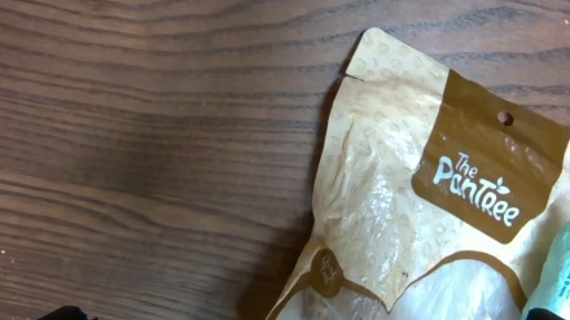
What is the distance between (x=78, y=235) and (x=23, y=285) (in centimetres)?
4.2

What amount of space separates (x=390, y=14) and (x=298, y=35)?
4.4 cm

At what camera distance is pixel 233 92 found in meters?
0.204

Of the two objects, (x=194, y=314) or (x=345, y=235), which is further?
(x=194, y=314)

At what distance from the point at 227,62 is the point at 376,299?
0.127 metres

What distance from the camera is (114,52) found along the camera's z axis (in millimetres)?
202

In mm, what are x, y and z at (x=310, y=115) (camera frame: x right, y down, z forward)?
(12, -21, 204)

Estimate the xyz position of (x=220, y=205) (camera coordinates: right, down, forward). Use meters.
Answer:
(-0.032, 0.023, 0.211)

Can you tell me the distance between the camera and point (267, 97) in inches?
8.01

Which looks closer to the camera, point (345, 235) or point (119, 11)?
point (345, 235)

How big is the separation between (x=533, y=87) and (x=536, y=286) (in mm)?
95

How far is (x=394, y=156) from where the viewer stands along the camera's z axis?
0.176m

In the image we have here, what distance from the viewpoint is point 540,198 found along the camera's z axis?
0.190 meters

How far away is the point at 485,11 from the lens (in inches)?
7.73

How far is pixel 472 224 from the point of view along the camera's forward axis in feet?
0.607

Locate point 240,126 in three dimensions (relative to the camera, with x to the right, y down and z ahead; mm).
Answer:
(-22, -16, 206)

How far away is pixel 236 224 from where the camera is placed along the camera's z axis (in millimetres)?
212

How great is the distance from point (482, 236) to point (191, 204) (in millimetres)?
140

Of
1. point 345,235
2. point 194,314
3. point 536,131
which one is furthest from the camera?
point 194,314

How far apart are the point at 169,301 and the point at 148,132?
0.289 ft

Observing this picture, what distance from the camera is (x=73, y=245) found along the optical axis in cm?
21.5

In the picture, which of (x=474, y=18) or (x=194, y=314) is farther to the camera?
(x=194, y=314)

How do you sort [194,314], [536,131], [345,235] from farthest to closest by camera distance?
[194,314] → [536,131] → [345,235]
